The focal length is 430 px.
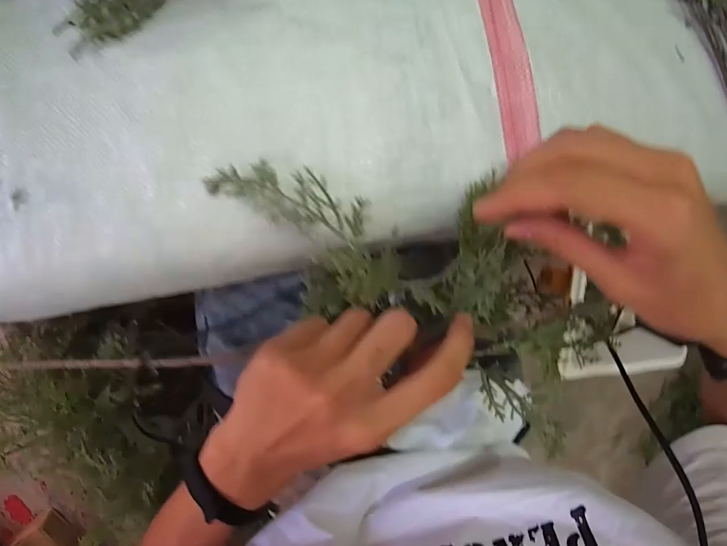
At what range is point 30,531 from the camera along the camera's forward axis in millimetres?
820

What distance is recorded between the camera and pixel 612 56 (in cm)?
25.4

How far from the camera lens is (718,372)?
0.19m

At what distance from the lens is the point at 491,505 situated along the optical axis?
27.3 cm

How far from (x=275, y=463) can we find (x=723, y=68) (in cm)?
51.4

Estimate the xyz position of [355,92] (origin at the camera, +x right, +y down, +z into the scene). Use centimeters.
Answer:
(-0.5, -10.4, 23.0)

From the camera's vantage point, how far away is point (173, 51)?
20.6cm

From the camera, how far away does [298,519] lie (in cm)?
28.7

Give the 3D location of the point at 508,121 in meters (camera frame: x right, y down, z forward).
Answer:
(0.092, -0.096, 0.248)

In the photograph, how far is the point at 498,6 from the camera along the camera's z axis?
9.29 inches

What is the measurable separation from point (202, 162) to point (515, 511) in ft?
1.02

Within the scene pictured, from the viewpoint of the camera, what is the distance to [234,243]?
0.781 ft

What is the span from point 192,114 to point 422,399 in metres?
0.20

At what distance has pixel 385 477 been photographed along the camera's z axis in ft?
1.06

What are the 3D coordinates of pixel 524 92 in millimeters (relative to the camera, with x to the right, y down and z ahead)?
(104, -117, 246)

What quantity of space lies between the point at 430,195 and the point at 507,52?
11.2 cm

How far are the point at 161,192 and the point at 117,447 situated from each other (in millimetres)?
598
